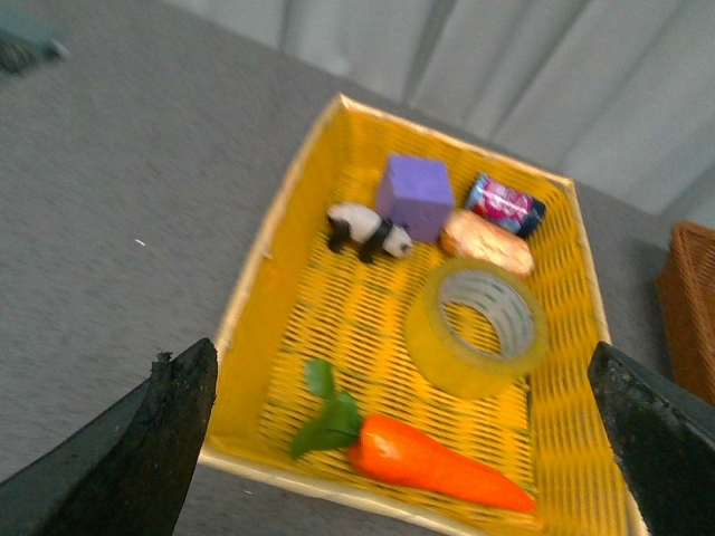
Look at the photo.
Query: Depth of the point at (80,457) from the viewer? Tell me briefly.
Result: The camera is 6.4 centimeters from the point at (80,457).
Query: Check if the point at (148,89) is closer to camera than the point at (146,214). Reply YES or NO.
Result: NO
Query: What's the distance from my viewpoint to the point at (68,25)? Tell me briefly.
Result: Around 53.1 centimeters.
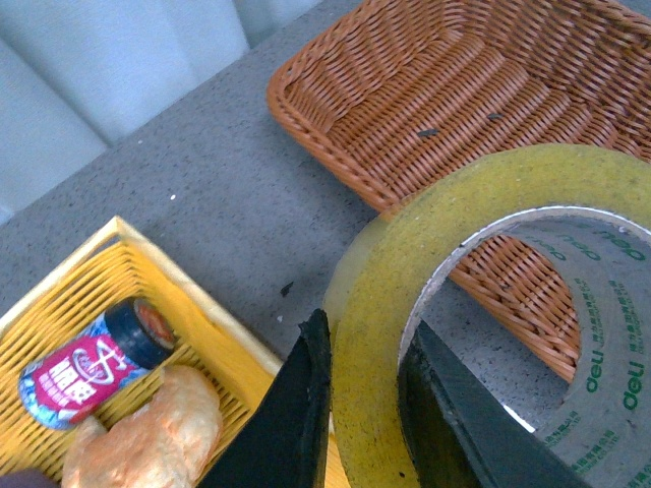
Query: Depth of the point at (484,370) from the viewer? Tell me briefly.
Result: The camera is 26.8 centimeters from the point at (484,370).
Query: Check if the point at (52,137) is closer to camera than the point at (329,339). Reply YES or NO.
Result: NO
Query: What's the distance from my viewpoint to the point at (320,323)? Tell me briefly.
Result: Around 9.0 centimeters.
